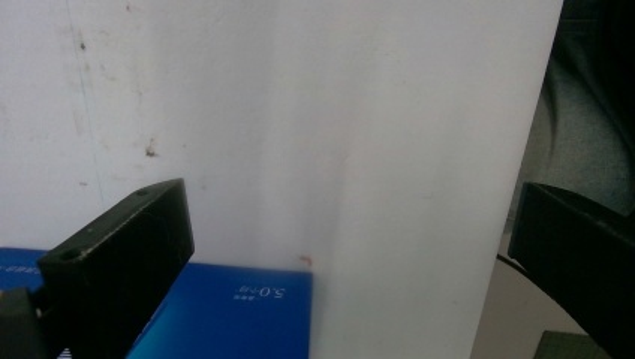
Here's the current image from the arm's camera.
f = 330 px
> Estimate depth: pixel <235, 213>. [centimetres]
The camera is 23.9 centimetres from pixel <235, 213>.
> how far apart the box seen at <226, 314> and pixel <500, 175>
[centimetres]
roughly 20.7 centimetres
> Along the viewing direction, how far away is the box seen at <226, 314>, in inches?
Looks like 8.0 inches.
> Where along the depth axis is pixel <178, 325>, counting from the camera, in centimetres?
Roughly 19.5 centimetres.
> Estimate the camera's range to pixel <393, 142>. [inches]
Close to 8.7 inches.
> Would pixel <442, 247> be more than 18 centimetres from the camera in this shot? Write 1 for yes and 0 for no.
1
